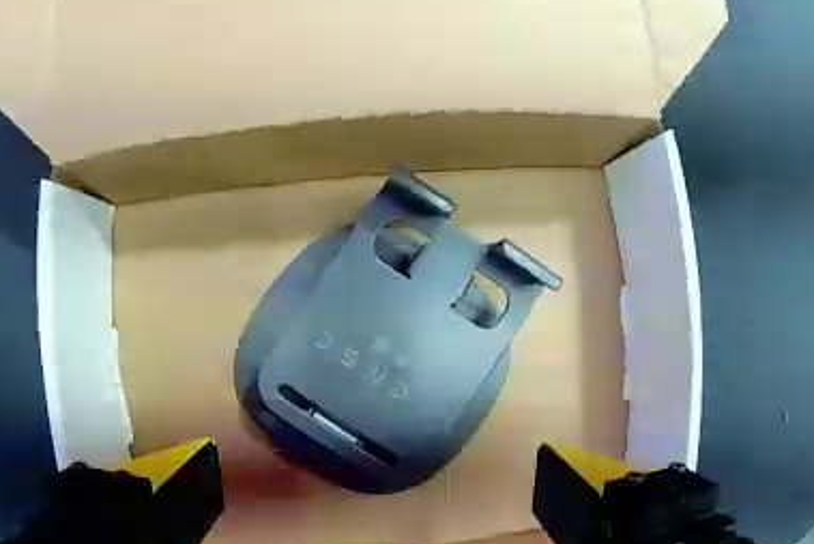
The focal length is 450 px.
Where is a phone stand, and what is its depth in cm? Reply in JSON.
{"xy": [381, 358], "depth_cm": 12.9}
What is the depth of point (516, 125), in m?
0.11
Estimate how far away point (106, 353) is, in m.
0.14
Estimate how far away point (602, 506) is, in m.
0.07
